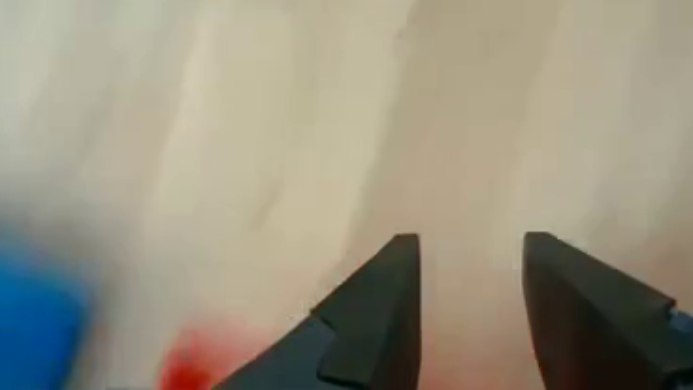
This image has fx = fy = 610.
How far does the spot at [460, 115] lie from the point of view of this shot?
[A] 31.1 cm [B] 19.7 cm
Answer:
B
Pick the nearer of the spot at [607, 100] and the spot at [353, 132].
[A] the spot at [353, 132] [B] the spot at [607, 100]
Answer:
B
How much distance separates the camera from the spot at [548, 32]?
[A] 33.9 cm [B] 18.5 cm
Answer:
B
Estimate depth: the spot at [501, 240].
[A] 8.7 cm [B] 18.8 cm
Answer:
B
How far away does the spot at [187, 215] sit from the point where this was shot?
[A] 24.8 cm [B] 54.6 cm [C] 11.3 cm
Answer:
A
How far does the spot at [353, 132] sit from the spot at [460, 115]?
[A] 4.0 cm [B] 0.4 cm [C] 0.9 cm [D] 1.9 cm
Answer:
A
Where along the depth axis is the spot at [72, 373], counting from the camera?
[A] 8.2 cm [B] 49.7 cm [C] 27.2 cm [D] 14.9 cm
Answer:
C
